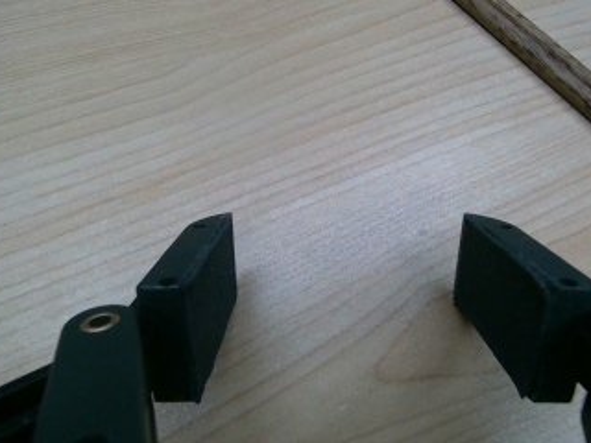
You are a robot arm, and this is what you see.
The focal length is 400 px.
Which is the closer of the two, the point at (351, 35) or the point at (204, 181)?
A. the point at (351, 35)
B. the point at (204, 181)
B
Depth estimate for the point at (425, 237), please.
A. 7 centimeters
B. 12 centimeters
C. 20 centimeters
D. 35 centimeters
B
dist the point at (396, 104) to the point at (351, 35)?
A. 2 centimeters
B. 4 centimeters
B
Tell me which of the point at (265, 179) and the point at (266, 58) sits nearer to the lens.
A. the point at (265, 179)
B. the point at (266, 58)
A
Give the depth of the point at (466, 106) relative to the camera.
A. 2 centimeters
B. 3 centimeters
C. 7 centimeters
D. 14 centimeters
D
how far away is the point at (466, 106) from the point at (204, 181)
A. 6 centimeters
B. 10 centimeters
B
please estimate depth for the point at (396, 104)
A. 22 centimeters
B. 33 centimeters
C. 50 centimeters
D. 14 centimeters
D
